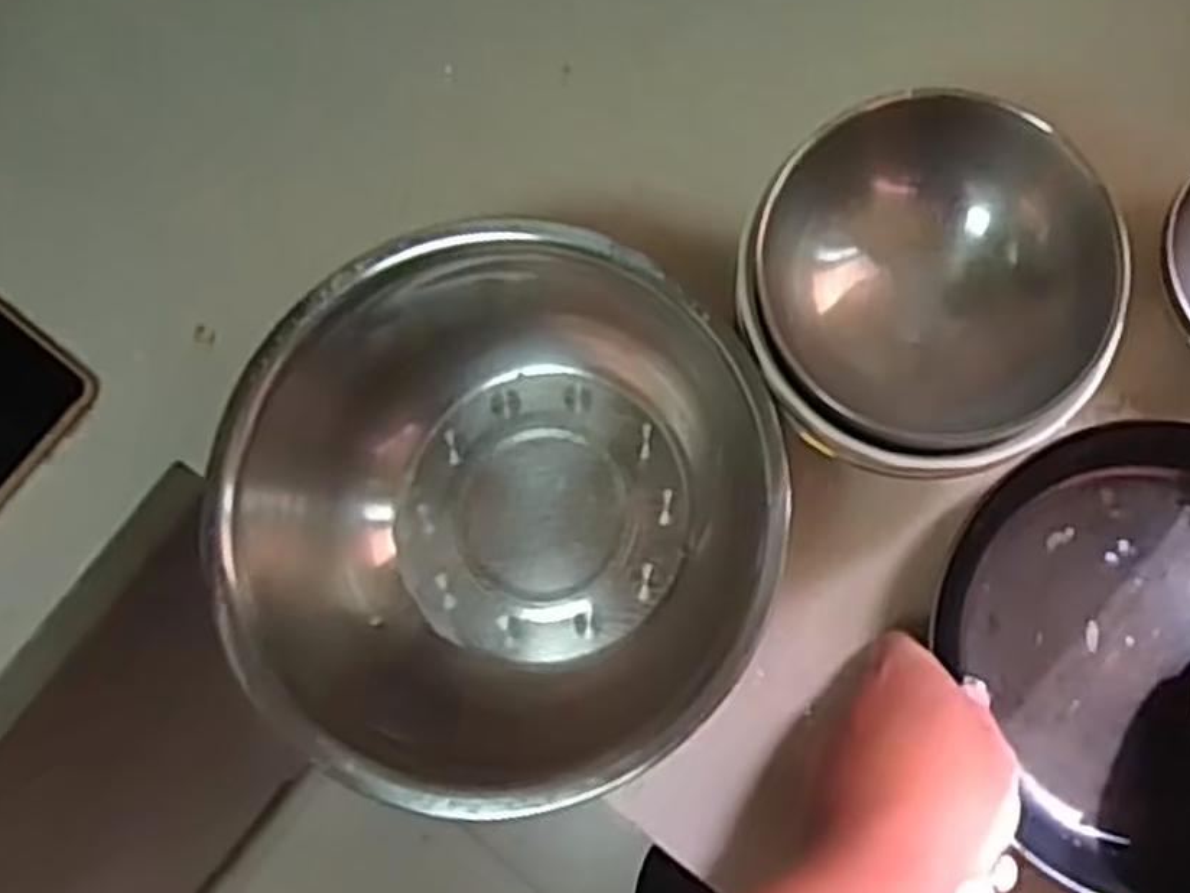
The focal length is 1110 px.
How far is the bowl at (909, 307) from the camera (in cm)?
43.5
